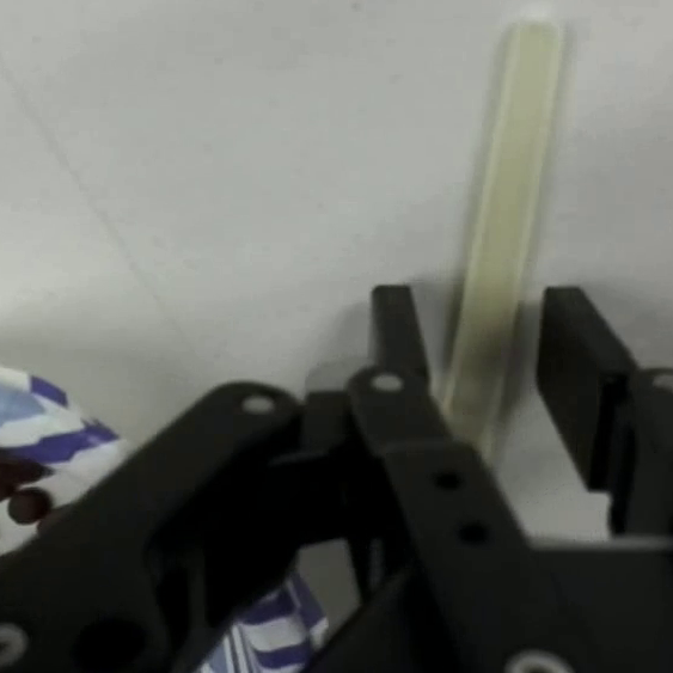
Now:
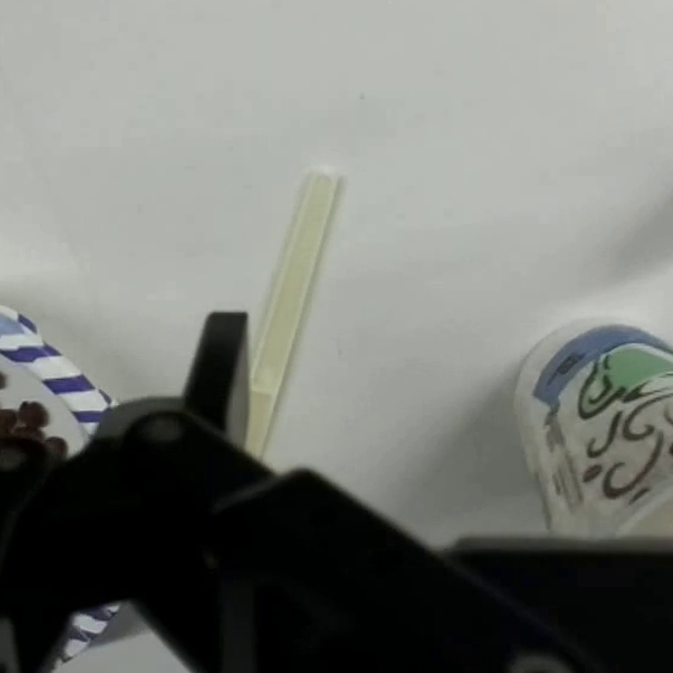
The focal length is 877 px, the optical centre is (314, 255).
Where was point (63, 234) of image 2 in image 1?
[93, 215]
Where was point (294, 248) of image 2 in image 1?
[495, 169]
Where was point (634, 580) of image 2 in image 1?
on the gripper
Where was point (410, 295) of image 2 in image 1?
out of view
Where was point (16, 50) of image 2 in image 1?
out of view
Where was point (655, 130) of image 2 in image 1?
out of view
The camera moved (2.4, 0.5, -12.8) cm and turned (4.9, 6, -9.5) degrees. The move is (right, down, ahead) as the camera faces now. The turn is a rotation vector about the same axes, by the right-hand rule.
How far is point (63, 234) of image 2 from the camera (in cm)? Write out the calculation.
Same point in image 1: (93, 215)
Lens distortion: small
Without the rotation = (93, 215) rotated by (-4.9, -6, 9.5) degrees = (-3, 245)
Parallax in x = -3 - 63 = -66 px
Pixels from centre = -3 - 314 = -317 px
Depth = (focal length × move right - pixels from centre × move ahead) / parallax = (877 × 2.4 - (-317) × (-12.8)) / (-66) = (2104.8 - 4057.6) / (-66) = -1952.8 / (-66) = 29.6 cm
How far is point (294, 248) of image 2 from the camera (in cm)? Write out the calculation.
Same point in image 1: (495, 169)
Lens distortion: small
Without the rotation = (495, 169) rotated by (-4.9, -6, 9.5) degrees = (406, 268)
Parallax in x = 406 - 294 = 112 px
Pixels from centre = 406 - 314 = 92 px
Depth = (focal length × move right - pixels from centre × move ahead) / parallax = (877 × 2.4 - 92 × (-12.8)) / 112 = (2104.8 - (-1177.6)) / 112 = 3282.4 / 112 = 29.3 cm
